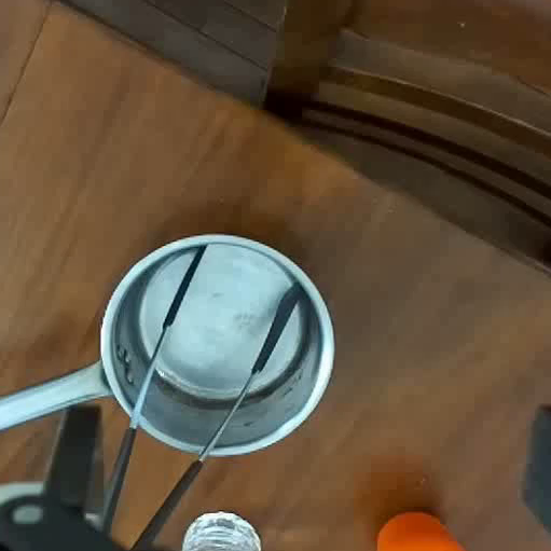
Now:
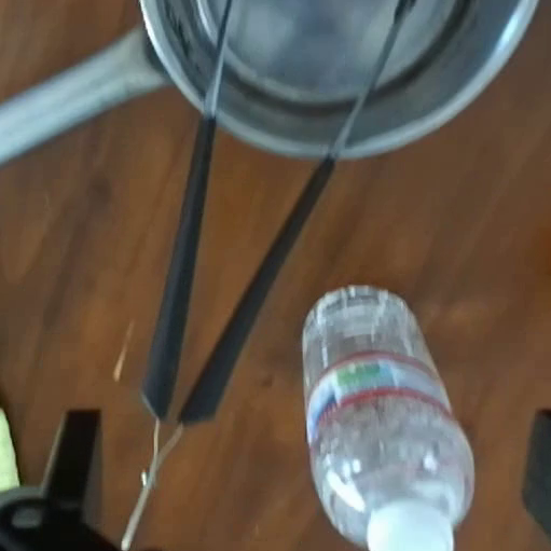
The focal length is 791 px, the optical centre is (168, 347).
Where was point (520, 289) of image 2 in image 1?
[328, 526]
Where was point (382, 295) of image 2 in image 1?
[238, 521]
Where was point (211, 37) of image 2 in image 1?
[145, 351]
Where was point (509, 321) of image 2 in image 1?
[320, 546]
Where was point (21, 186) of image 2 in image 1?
hidden
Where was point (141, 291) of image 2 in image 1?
hidden
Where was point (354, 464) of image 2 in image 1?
out of view
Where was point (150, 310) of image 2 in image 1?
hidden
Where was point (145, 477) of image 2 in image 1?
out of view
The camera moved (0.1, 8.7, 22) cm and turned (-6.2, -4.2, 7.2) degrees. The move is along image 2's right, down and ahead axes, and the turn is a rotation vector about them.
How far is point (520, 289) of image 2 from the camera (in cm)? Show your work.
Match in image 1: (328, 526)
Lens distortion: small
Without the rotation = (328, 526) rotated by (6.2, 4.2, -7.2) degrees = (402, 416)
Shift in y = 416 - 289 = 127 px
Pixels from centre = 416 - 347 = 69 px
Depth = (focal length * move down - pixels from centre * move ahead) / shift = (791 * 8.7 - 69 * 22) / 127 = (6881.7 - 1518) / 127 = 5363.7 / 127 = 42.2 cm
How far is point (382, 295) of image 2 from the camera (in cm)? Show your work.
Match in image 1: (238, 521)
Lens distortion: small
Without the rotation = (238, 521) rotated by (6.2, 4.2, -7.2) degrees = (311, 421)
Shift in y = 421 - 295 = 126 px
Pixels from centre = 421 - 347 = 74 px
Depth = (focal length * move down - pixels from centre * move ahead) / shift = (791 * 8.7 - 74 * 22) / 126 = (6881.7 - 1628) / 126 = 5253.7 / 126 = 41.7 cm
